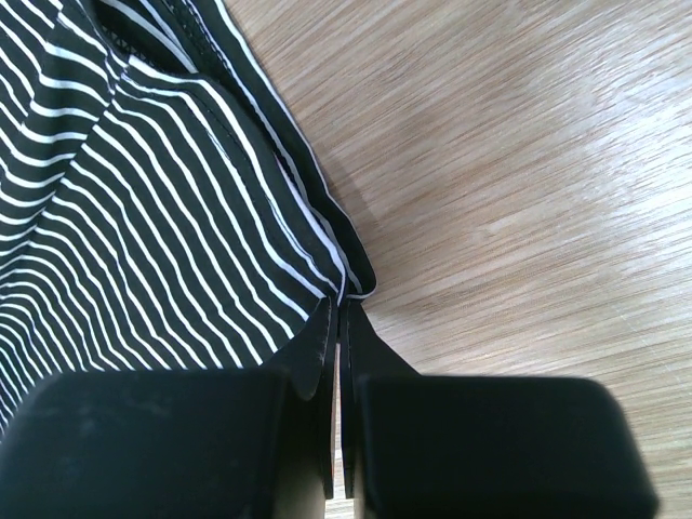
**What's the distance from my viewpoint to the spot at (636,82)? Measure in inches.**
~4.1 inches

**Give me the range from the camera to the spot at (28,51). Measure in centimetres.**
~16.2 centimetres

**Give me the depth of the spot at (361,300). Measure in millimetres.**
~150 millimetres

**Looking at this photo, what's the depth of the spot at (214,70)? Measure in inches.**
~5.5 inches

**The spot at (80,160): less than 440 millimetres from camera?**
Yes

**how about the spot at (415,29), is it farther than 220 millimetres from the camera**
No

